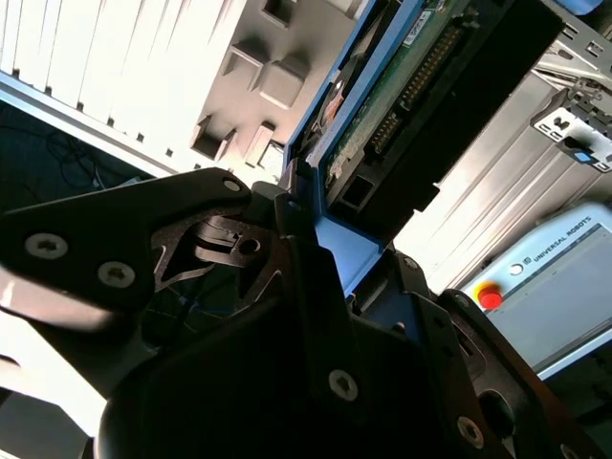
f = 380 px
Quick one: the surface at x=361, y=341 or the disk seen at x=402, y=86, which is farther out from the camera? Answer: the disk seen at x=402, y=86
Give the depth of the surface at x=79, y=240 relative to the camera. Answer: roughly 2.8 inches
In this picture, how far from the camera is the surface at x=192, y=192? Answer: roughly 3.9 inches
What is the distance between the camera and the surface at x=477, y=445? Answer: roughly 2.8 inches
From where the camera stands, is the surface at x=514, y=215 or the surface at x=22, y=117 closer? Answer: the surface at x=514, y=215
